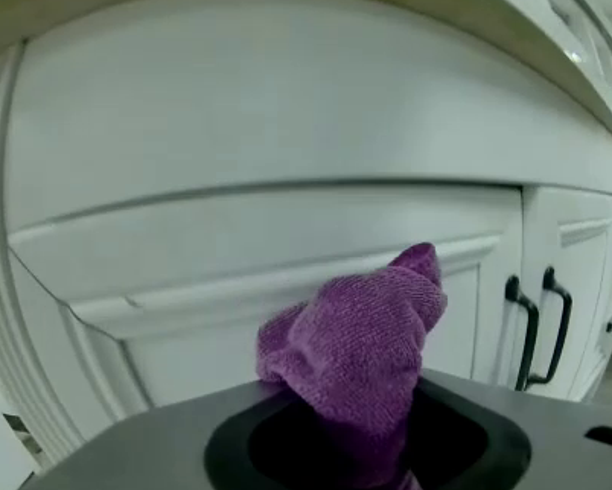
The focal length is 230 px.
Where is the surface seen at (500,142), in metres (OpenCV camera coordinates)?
(0.104, -0.061, 0.093)

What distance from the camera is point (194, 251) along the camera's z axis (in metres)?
0.08

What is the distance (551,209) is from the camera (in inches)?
4.29

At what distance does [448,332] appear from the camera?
0.10 m

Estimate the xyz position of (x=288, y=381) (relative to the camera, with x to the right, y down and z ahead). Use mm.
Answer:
(-8, 50, 78)

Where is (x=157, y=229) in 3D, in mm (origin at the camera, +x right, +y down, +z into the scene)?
(-52, -6, 77)

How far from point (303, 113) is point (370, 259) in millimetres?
62

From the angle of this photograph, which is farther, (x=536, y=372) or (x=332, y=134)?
(x=536, y=372)

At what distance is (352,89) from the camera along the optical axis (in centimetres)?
8.0

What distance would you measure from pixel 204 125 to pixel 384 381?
10.7 cm

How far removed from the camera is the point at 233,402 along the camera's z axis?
73 mm

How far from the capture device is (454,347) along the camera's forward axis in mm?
107

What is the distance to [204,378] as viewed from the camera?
0.09 metres

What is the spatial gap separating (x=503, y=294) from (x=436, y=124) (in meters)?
0.11

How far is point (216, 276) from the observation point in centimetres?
8.2

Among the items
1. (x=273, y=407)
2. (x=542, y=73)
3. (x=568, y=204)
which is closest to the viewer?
(x=273, y=407)

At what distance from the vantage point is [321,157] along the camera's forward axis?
0.269 ft

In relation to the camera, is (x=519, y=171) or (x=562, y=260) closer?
(x=519, y=171)

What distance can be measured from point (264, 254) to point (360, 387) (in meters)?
0.06

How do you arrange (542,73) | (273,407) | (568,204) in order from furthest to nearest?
(568,204) > (542,73) > (273,407)

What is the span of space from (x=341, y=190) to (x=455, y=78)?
86mm

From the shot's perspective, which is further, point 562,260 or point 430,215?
point 562,260

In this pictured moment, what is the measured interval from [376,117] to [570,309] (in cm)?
19.8
